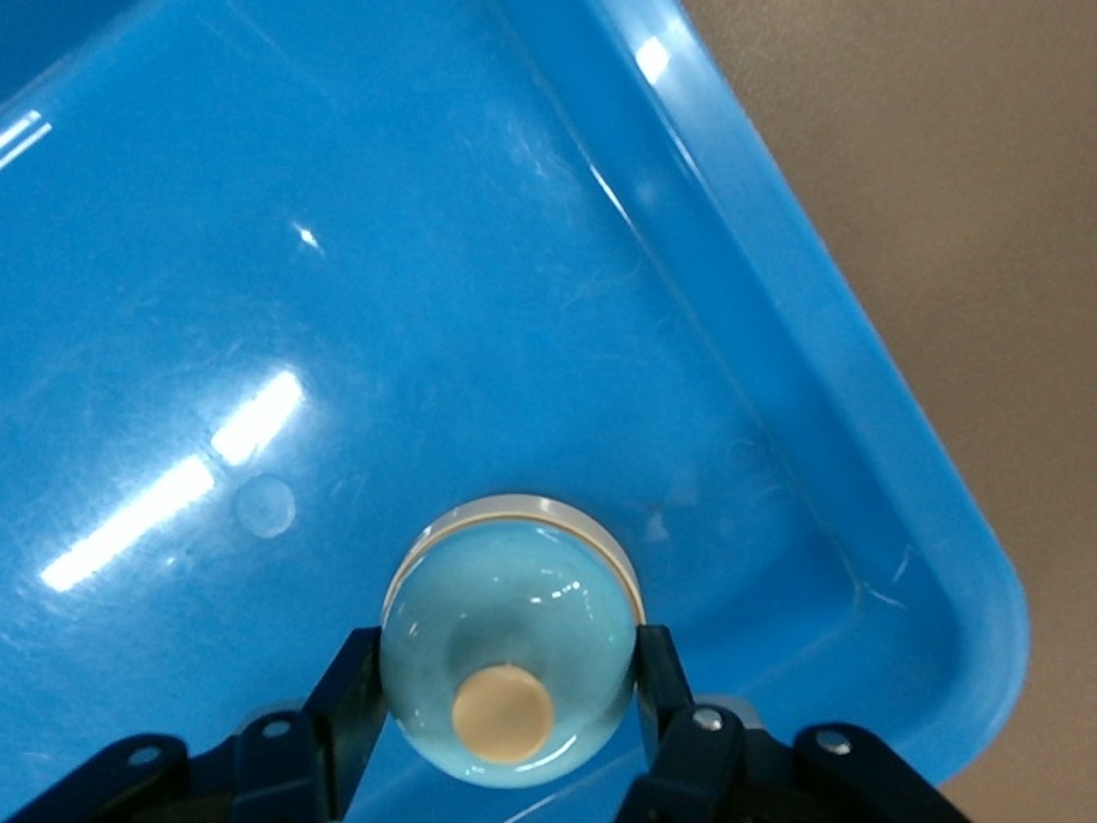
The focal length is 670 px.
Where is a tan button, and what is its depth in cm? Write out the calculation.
Location: (501, 707)
Opposite edges: (467, 678), (539, 750)
Apparent span = √((539 − 467)² + (750 − 678)²) = 102 px
Real span ≈ 2.0 cm
Distance = focal length × real span ÷ apparent span = 670 × 2.0 ÷ 102 = 13.1 cm
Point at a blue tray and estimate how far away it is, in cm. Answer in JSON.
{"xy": [355, 270], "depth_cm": 15.7}
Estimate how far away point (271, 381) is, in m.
0.161
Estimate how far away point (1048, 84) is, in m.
0.152
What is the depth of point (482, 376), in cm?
16.1
